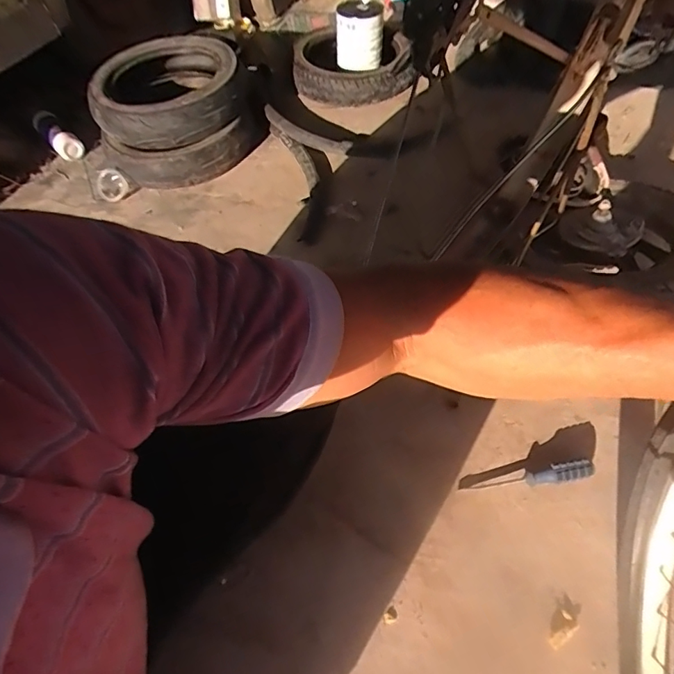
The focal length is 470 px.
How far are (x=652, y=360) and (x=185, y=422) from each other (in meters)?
0.251

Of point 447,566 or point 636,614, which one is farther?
point 447,566

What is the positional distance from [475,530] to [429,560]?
0.078m

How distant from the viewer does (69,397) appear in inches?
7.01

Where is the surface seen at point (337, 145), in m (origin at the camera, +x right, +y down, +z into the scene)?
(0.001, -0.473, 1.171)

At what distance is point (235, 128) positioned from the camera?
116.0cm

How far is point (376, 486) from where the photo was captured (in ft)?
2.361

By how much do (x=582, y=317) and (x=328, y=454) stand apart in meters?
0.553

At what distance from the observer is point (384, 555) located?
64.5 centimetres

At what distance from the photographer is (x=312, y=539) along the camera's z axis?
2.201 ft

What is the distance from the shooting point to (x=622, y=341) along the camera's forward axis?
10.07 inches

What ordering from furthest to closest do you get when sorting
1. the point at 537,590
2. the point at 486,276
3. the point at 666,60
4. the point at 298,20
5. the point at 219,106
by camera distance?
the point at 298,20
the point at 666,60
the point at 219,106
the point at 537,590
the point at 486,276

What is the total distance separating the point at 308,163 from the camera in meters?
1.154

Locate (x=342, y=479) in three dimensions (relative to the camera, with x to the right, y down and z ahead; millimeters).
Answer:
(8, 220, 732)

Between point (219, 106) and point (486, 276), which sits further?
point (219, 106)

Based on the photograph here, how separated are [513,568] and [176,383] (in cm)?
59.3

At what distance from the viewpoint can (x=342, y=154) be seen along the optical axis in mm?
1173

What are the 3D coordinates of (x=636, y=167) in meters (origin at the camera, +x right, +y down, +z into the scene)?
(0.703, -0.397, 1.111)

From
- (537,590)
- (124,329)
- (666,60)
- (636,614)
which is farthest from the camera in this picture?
(666,60)

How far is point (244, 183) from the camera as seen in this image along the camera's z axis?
3.866 feet

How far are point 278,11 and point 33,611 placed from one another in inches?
77.23

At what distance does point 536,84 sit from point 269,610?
4.536ft

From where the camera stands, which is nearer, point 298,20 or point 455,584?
point 455,584
